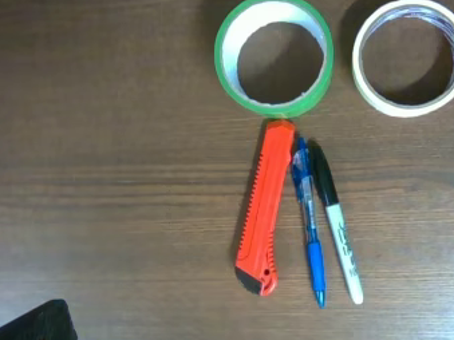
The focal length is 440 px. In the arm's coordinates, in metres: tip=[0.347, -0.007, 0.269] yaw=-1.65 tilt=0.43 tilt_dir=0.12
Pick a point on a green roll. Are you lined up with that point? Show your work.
Green roll: at (267, 10)
Spot straight below the gripper: (317, 201)
Offset right in the image ~ -0.039 m
Offset up in the image ~ 0.154 m
Image right, in the arm's axes = (cos(yaw), sin(yaw)) = (cos(-1.65), sin(-1.65)) = (-0.079, -0.997)
Image up, in the arm's axes = (-sin(yaw), cos(yaw)) = (0.997, -0.079)
Move = offset right * image right + offset up * image up = -0.039 * (-0.079, -0.997) + 0.154 * (0.997, -0.079) = (0.157, 0.027) m
Target = tip + move = (0.347, -0.007) + (0.157, 0.027) = (0.504, 0.020) m
Length of the move = sqrt(0.157**2 + 0.027**2) = 0.159 m
Lined up (within 0.02 m)? 0.159 >= 0.02, so no
